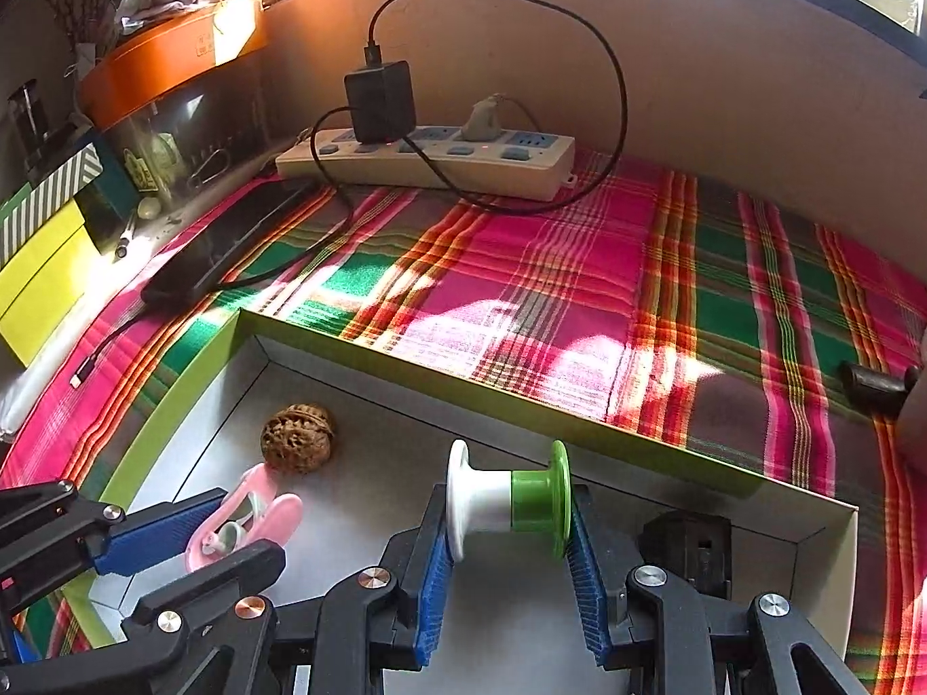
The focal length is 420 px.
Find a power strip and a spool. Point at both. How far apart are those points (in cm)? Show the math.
Power strip: pixel (522, 162), depth ≈ 24.2 cm
Spool: pixel (484, 499), depth ≈ 9.9 cm
Offset in the image plane ≈ 17.6 cm
Depth offset = 24.2 - 9.9 = 14.3 cm
Distance = √(offset in the image plane² + depth offset²) = √(17.6² + 14.3²) = 22.7 cm
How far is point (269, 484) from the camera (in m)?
0.13
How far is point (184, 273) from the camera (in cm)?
21.1
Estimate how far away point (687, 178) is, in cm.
29.2
